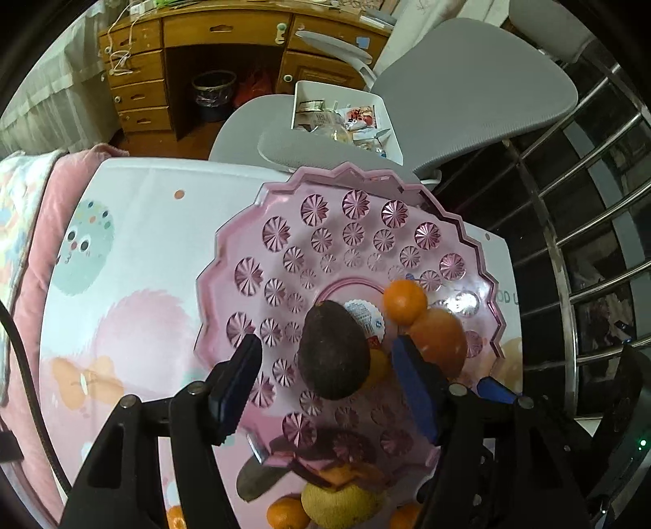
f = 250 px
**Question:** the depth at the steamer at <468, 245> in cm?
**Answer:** not found

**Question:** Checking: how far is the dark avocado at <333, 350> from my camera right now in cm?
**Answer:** 17.1

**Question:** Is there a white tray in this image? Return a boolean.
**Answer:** true

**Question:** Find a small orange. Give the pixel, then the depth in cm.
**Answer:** <405, 301>, 21.8 cm

